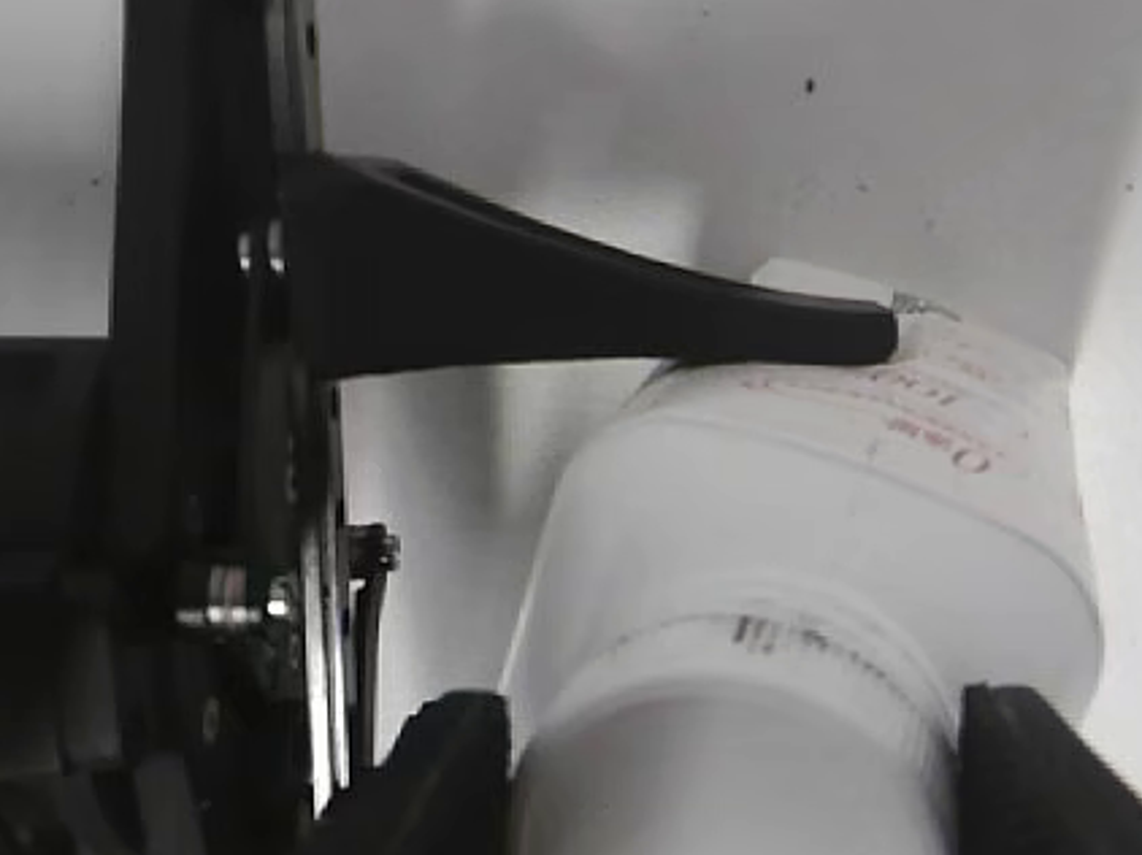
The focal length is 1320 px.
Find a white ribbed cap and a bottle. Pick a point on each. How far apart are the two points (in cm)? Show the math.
White ribbed cap: pixel (732, 829), depth ≈ 10.2 cm
Bottle: pixel (791, 553), depth ≈ 11.7 cm
Gap across the image ≈ 2.1 cm
Depth gap = 11.7 - 10.2 = 1.5 cm
Total distance = sqrt(gap across the image^2 + depth gap^2) = sqrt(2.1^2 + 1.5^2) = 2.6 cm
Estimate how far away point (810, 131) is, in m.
0.197
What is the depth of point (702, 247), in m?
0.207
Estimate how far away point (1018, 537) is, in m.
0.121
